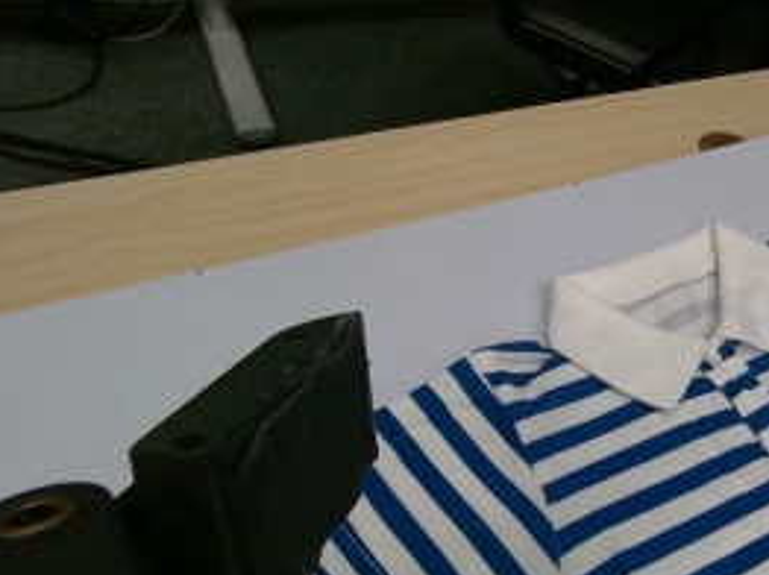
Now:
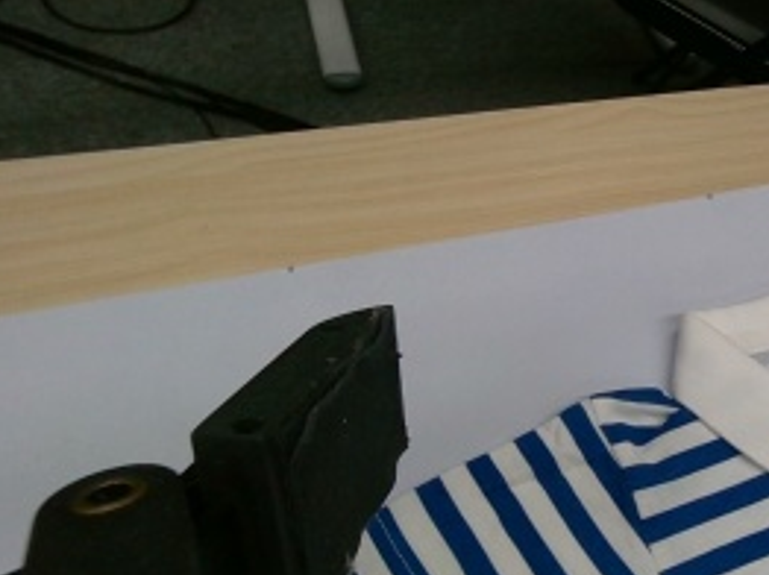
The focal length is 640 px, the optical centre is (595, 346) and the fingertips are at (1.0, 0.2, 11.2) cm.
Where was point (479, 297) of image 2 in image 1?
[372, 281]
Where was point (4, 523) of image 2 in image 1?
out of view
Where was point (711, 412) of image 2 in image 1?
[582, 355]
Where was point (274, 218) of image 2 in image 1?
[181, 235]
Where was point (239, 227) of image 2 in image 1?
[148, 245]
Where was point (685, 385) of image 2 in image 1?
[558, 335]
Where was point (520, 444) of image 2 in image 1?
[414, 395]
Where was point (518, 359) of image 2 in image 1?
[408, 327]
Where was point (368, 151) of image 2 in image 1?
[267, 172]
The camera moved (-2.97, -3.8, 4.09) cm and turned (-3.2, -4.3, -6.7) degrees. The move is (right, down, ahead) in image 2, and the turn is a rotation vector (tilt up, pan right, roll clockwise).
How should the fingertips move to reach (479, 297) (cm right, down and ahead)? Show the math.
Same point in image 1: (372, 281)
Lens distortion: small
With the camera's turn undone = (372, 281) rotated by (3.2, 4.3, 6.7) degrees = (434, 224)
Parallax in y = 224 − 297 = -73 px
Pixels from centre = 224 − 346 = -122 px
Depth = (focal length × move down − pixels from centre × move ahead) ÷ parallax = (640 × (-3.8) − (-122) × 4.09) ÷ (-73) = (-2432 − (-498.98)) ÷ (-73) = -1933.02 ÷ (-73) = 26.5 cm
Right of the camera = (x − centre x) × depth ÷ focal length = (479 − 595) × 26.5 ÷ 640 = -4.8 cm
Down from the camera = (y − centre y) × depth ÷ focal length = (297 − 346) × 26.5 ÷ 640 = -2.0 cm
Offset = (right, down, depth) − fingertips = (-4.8, -2.0, 26.5) − (1.0, 0.2, 11.2) = (-5.8, -2.2, 15.3) cm
Would the fingertips close on that exact spot? no
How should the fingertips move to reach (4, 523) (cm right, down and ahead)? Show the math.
Same point in image 1: out of view, so can't triangulate
Estimated depth ≈ 18.6 cm
Right of the camera ≈ -17.4 cm
Down from the camera ≈ 5.2 cm
Offset = (right, down, depth) − fingertips = (-17.4, 5.2, 18.6) − (1.0, 0.2, 11.2) = (-18.4, 5.0, 7.4) cm
Would the fingertips close on that exact spot? no
